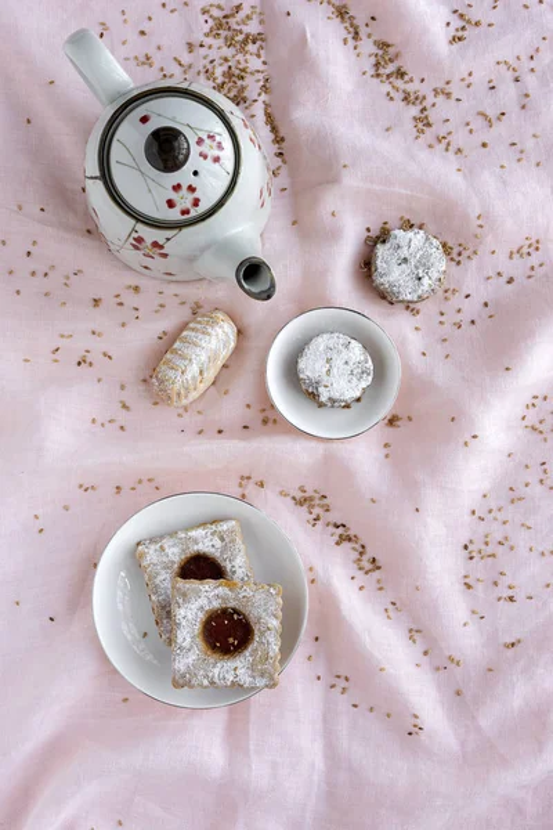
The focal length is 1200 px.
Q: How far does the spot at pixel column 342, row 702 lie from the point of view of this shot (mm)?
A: 851 mm.
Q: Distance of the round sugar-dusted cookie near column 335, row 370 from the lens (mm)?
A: 820 mm.
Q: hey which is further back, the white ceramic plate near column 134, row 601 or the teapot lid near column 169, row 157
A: The white ceramic plate.
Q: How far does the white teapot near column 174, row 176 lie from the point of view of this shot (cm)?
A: 68.6 cm.
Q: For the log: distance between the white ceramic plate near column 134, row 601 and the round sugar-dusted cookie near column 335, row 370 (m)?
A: 0.212 m.
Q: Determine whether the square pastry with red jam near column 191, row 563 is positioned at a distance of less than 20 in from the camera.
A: No.
